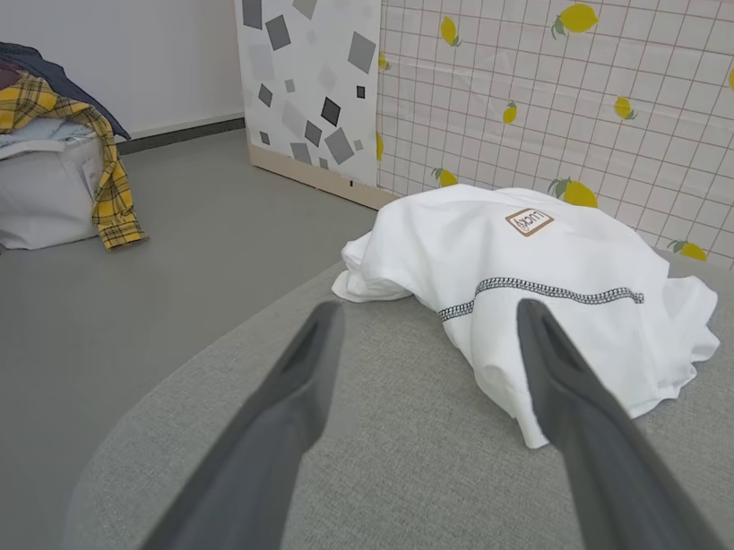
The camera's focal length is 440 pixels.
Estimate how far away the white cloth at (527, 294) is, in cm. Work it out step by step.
Actual span ≈ 22.0 cm
Edge pixels: (405, 197), (660, 400)
Span in the image = √((660 − 405)² + (400 − 197)²) = 326 px
Distance from the camera = focal length × actual span ÷ span in the image = 440 × 22.0 ÷ 326 = 29.7 cm
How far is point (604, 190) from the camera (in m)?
0.94
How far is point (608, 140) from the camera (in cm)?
89.3
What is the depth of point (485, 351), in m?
0.26
